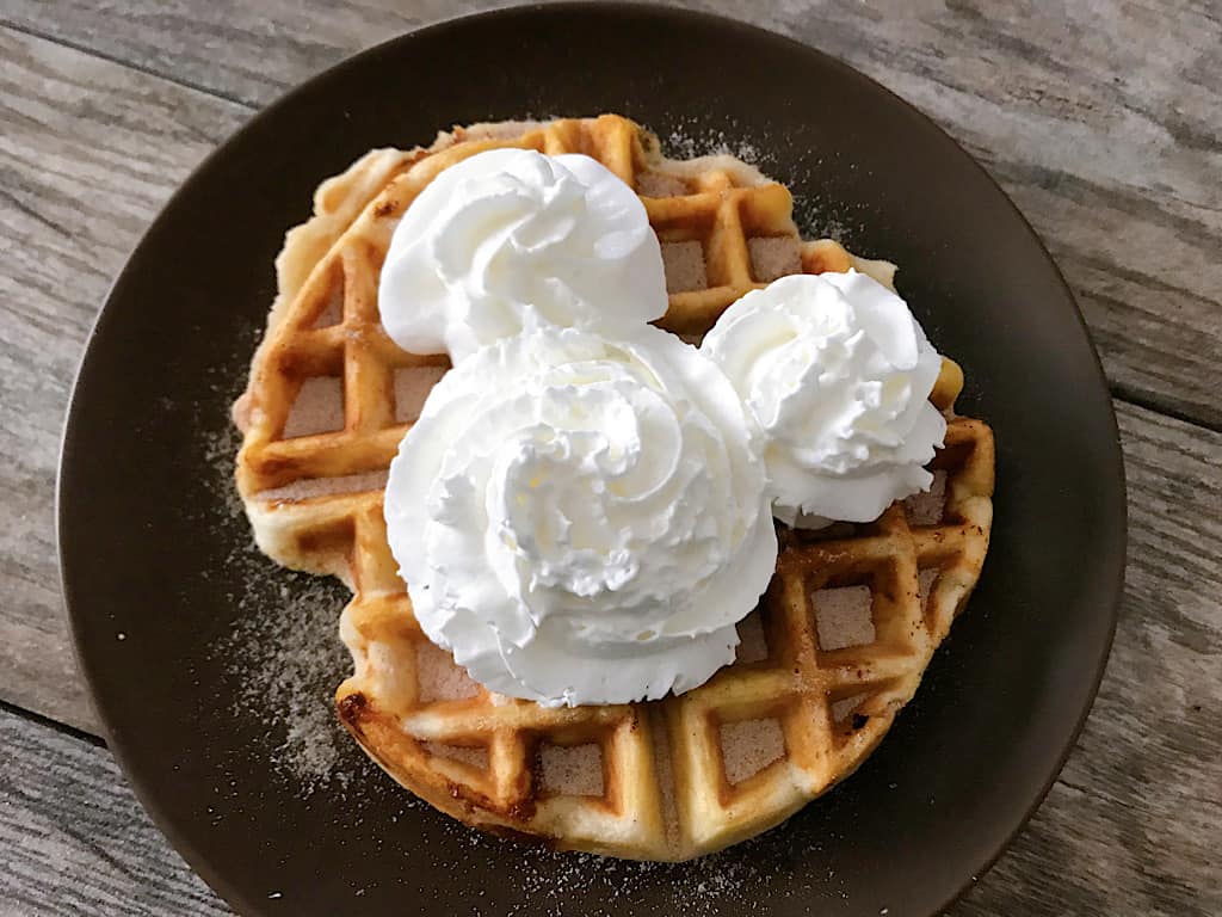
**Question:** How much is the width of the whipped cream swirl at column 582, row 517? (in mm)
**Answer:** 76

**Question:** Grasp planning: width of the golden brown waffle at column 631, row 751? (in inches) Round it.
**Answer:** 6

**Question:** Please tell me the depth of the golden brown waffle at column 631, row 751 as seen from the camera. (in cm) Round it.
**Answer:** 37

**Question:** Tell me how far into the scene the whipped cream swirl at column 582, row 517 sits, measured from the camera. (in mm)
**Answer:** 345

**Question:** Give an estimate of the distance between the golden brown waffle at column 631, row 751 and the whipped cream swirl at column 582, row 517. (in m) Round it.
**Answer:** 0.06

